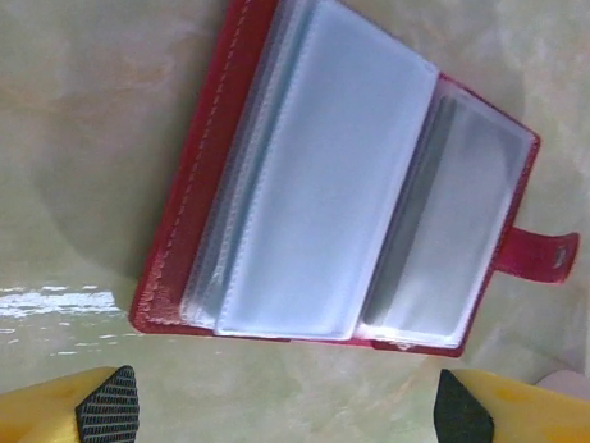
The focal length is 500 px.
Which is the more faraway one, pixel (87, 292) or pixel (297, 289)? Pixel (297, 289).
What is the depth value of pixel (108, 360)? 5.3 in.
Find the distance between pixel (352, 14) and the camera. 5.3 in.
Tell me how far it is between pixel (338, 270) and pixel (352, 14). 2.9 in.
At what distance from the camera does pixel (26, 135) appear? 4.3 in.
